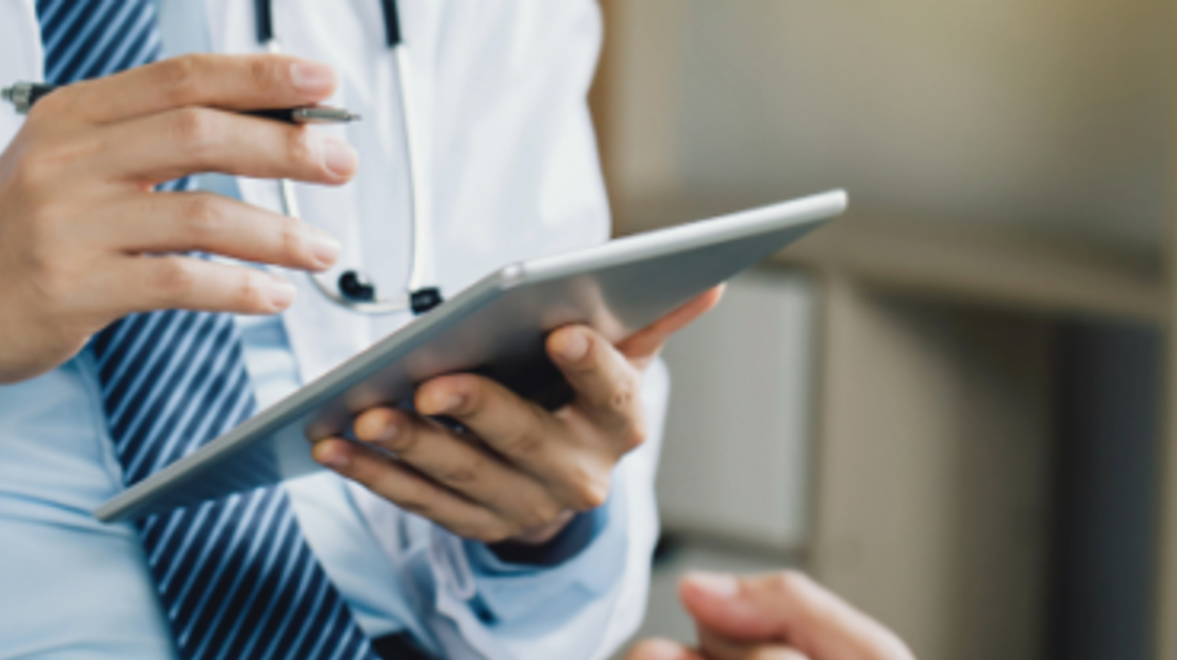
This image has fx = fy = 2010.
The z-distance from the camera to point (189, 591) is 759 millimetres.
From where the picture was taken, the white tablet at (486, 345) is about 653 millimetres away.
Point (457, 585) appears at a camera distance of 839 millimetres.
The depth of point (524, 110) is 927 millimetres.
